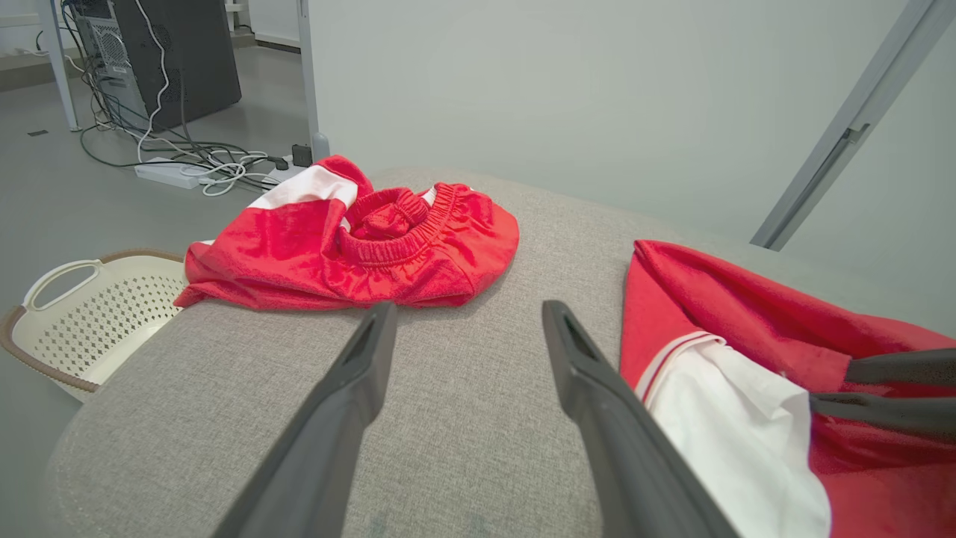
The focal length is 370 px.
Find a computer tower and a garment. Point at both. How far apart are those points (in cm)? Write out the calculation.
Computer tower: at (190, 27), depth ≈ 126.8 cm
Garment: at (333, 245), depth ≈ 26.1 cm
Difference across the image ≈ 123.2 cm
Depth difference = 126.8 - 26.1 = 100.7 cm
Distance = sqrt(difference across the image^2 + depth difference^2) = sqrt(123.2^2 + 100.7^2) = 159.1 cm
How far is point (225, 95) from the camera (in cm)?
154.3
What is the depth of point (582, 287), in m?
0.300
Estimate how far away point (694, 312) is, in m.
0.260
